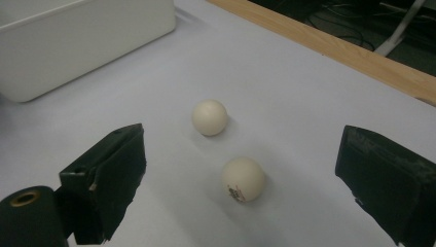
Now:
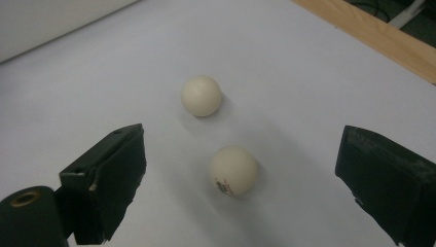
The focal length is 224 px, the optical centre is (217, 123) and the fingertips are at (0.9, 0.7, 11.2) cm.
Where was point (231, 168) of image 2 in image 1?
[242, 174]
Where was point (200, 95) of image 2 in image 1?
[208, 115]
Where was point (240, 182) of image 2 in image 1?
[249, 189]
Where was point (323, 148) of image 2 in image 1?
[323, 159]
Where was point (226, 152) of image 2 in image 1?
[236, 162]
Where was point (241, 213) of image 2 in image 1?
[250, 217]
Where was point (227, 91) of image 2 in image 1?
[232, 113]
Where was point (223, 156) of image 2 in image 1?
[234, 165]
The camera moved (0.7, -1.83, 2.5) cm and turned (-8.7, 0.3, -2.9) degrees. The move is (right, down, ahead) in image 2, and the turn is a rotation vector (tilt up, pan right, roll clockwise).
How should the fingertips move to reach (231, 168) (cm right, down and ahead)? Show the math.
In image 1: (242, 174)
Lens distortion: small
With the camera's turn undone = (242, 174) rotated by (8.7, -0.3, 2.9) degrees = (239, 140)
Disparity in y = 140 - 168 = -28 px
Pixels from centre = 140 - 123 = 17 px
Depth = (focal length × move down - pixels from centre × move ahead) / disparity = (224 × (-1.83) - 17 × 2.5) / (-28) = (-409.92 - 42.5) / (-28) = -452.42 / (-28) = 16.2 cm
Right of the camera = (x - centre x) × depth / focal length = (231 - 217) × 16.2 / 224 = 1.0 cm
Down from the camera = (y - centre y) × depth / focal length = (168 - 123) × 16.2 / 224 = 3.3 cm
Offset = (right, down, depth) - fingertips = (1.0, 3.3, 16.2) - (0.9, 0.7, 11.2) = (0.1, 2.6, 5.0) cm
Between the fingers? no
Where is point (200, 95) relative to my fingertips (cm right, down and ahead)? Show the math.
In image 1: (208, 115)
Lens distortion: small
With the camera's turn undone = (208, 115) rotated by (8.7, -0.3, 2.9) degrees = (208, 80)
Disparity in y = 80 - 95 = -15 px
Pixels from centre = 80 - 123 = -43 px
Depth = (focal length × move down - pixels from centre × move ahead) / disparity = (224 × (-1.83) - (-43) × 2.5) / (-15) = (-409.92 - (-107.5)) / (-15) = -302.42 / (-15) = 20.2 cm
Right of the camera = (x - centre x) × depth / focal length = (200 - 217) × 20.2 / 224 = -1.5 cm
Down from the camera = (y - centre y) × depth / focal length = (95 - 123) × 20.2 / 224 = -2.5 cm
Offset = (right, down, depth) - fingertips = (-1.5, -2.5, 20.2) - (0.9, 0.7, 11.2) = (-2.4, -3.2, 9.0) cm
Between the fingers? no
